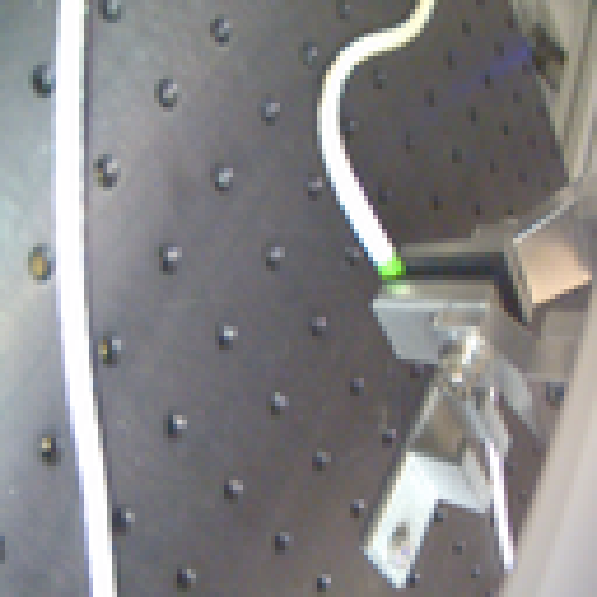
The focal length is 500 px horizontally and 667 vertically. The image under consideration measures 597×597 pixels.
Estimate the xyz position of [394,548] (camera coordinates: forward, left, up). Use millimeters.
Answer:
(183, -38, -72)

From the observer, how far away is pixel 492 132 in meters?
0.235

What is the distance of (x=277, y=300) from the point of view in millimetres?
154

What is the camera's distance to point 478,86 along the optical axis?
227 millimetres

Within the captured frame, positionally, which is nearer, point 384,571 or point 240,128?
point 240,128

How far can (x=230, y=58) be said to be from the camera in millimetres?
142

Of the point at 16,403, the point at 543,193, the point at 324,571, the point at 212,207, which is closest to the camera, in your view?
the point at 16,403

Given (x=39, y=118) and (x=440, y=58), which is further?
(x=440, y=58)

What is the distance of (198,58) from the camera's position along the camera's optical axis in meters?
0.136

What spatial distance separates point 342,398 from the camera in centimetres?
17.1

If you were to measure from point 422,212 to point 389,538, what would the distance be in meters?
0.099

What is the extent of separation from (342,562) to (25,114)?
149 mm

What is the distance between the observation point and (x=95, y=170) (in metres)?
0.120

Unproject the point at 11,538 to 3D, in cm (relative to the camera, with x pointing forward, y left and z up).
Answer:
(10.5, 7.0, -4.4)

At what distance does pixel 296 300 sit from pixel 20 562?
9.9cm

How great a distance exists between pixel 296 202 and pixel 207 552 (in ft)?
0.282

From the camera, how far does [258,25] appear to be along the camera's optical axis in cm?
14.8
